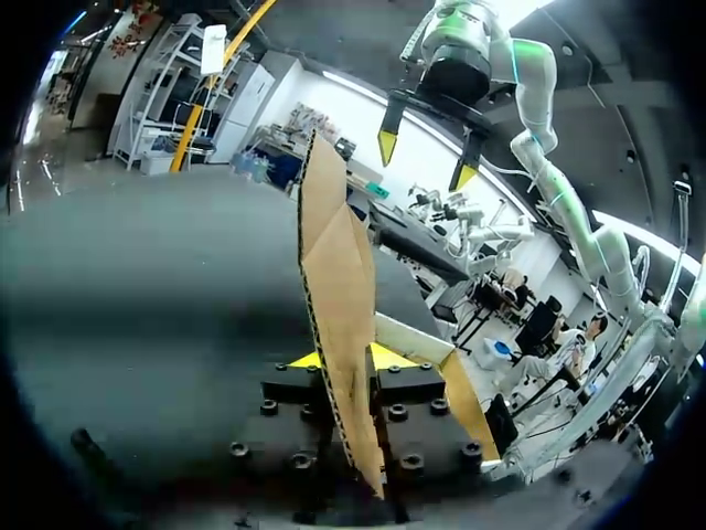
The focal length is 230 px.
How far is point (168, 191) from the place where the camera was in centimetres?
31.9

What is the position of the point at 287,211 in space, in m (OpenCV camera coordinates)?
(-0.175, -0.124, 0.578)

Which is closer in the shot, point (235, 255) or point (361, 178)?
point (235, 255)

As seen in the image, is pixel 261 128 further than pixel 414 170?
No

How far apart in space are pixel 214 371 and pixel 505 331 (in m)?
5.136

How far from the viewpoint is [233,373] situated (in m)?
0.150

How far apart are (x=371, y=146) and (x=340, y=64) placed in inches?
77.58

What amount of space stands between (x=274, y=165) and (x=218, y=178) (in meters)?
4.089

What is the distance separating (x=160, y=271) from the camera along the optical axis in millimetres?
183

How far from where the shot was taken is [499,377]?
204.3cm

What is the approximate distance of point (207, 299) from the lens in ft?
0.652

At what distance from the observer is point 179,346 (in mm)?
138

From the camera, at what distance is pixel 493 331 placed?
3424 mm

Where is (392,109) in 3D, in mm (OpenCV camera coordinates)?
(42, -170, 224)

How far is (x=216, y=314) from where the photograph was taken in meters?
0.192

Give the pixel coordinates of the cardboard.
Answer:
(335, 287)

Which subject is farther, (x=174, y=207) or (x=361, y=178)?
(x=361, y=178)

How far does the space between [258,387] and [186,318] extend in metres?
0.089
